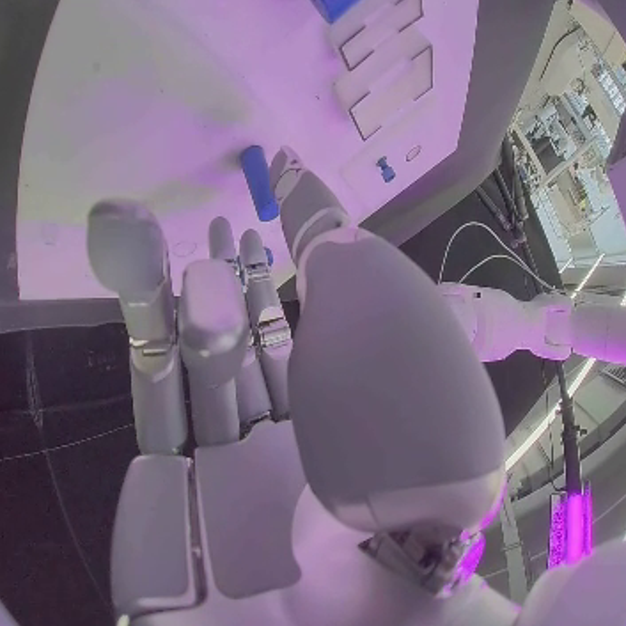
Q: the depth at the surface at x=231, y=135 in metres?
A: The camera sees the surface at x=231, y=135 at a depth of 0.132 metres.
Q: How far off is the surface at x=472, y=151 from the surface at x=323, y=71 in metres?
A: In the real scene, the surface at x=323, y=71 and the surface at x=472, y=151 are separated by 0.375 metres, point to point.
Q: Answer this for the image: the surface at x=470, y=68 closer to the camera than the surface at x=472, y=151? Return a boolean.
A: True
Q: Can you tell how far the surface at x=226, y=93 is from the camera in metres?
A: The picture puts the surface at x=226, y=93 at a depth of 0.105 metres.
